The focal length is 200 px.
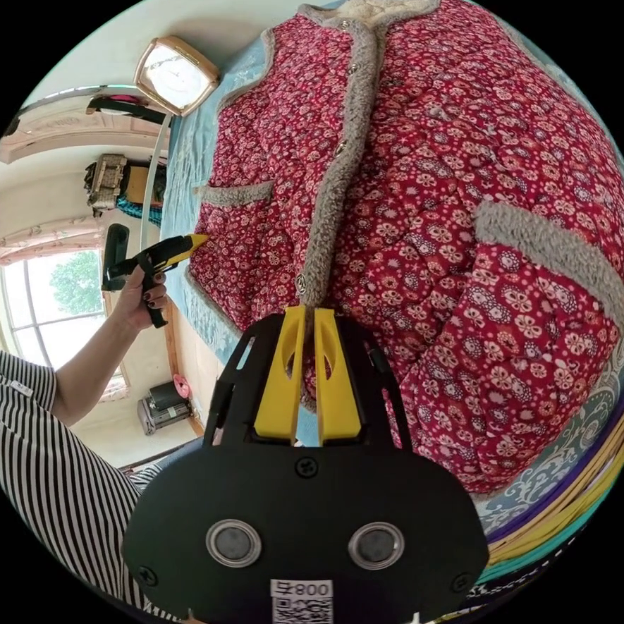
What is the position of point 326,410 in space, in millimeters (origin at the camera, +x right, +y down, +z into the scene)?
(5, 35, 66)

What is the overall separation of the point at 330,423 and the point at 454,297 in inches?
4.02

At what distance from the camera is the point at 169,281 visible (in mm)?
416

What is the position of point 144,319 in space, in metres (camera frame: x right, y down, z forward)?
(-0.250, 0.010, 0.231)

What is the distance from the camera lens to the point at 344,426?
0.061 metres

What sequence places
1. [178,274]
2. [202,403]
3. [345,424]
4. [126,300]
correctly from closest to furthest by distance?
[345,424] → [126,300] → [178,274] → [202,403]

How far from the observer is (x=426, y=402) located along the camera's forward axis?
0.351ft

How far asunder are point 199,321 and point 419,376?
330mm

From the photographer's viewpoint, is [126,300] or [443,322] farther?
[126,300]

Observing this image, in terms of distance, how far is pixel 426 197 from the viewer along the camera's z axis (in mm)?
103

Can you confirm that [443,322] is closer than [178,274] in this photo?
Yes

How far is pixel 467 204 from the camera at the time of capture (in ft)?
0.288

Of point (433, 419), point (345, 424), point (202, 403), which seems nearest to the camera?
point (345, 424)

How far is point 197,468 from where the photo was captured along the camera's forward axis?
3.9cm

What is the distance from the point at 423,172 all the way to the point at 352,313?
0.113 meters

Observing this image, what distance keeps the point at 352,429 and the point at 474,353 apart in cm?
8.2

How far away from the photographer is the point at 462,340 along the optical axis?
0.093 meters

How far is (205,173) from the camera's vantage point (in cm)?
27.5

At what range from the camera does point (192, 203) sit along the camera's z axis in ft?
1.008

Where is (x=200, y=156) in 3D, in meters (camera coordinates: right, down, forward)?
(-0.217, -0.309, 0.283)

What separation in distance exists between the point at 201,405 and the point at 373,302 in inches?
106.58

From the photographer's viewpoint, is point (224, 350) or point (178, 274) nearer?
point (224, 350)

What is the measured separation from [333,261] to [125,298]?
11.11 inches
